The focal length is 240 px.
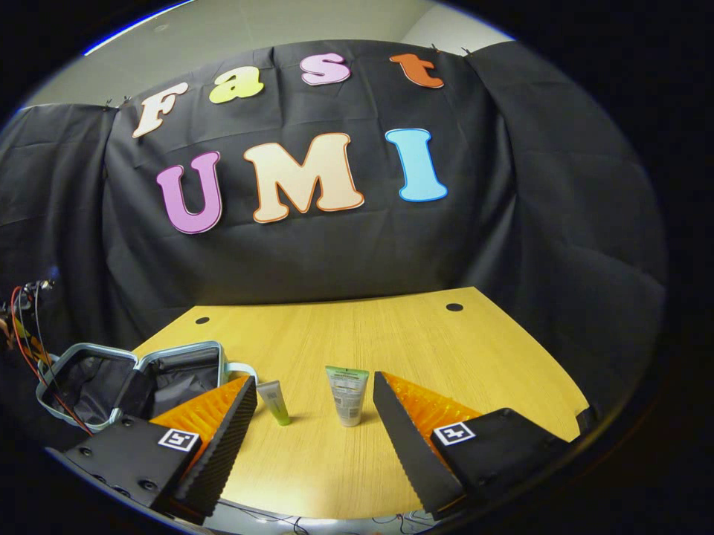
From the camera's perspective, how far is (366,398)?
38.2 centimetres

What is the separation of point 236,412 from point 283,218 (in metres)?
0.730

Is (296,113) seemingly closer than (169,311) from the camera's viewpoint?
Yes

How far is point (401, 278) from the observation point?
83.1 centimetres

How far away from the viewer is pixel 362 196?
0.751 m

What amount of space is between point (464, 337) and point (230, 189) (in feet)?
2.910

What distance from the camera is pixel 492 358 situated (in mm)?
441

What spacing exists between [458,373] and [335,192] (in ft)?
2.216

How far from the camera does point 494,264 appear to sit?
2.719ft

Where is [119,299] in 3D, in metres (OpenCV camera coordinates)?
(-1.163, 0.170, 0.725)

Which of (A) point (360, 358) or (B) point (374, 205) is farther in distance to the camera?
(B) point (374, 205)

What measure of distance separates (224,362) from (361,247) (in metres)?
0.566

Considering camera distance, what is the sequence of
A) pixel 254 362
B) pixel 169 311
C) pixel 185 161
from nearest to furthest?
1. pixel 254 362
2. pixel 185 161
3. pixel 169 311

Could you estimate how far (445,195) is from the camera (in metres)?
0.758

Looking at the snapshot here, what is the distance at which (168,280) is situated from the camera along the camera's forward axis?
760 mm

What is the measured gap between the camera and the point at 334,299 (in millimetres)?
835

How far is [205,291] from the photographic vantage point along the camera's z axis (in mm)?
790

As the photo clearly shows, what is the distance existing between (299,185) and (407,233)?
40.3 cm

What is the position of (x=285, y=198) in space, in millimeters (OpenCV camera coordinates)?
(-226, -260, 730)

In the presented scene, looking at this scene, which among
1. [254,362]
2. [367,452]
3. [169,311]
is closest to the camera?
[367,452]

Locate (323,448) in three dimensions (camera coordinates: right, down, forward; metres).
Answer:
(-0.034, 0.315, 0.263)

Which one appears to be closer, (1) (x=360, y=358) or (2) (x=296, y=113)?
(1) (x=360, y=358)

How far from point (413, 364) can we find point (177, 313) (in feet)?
3.173
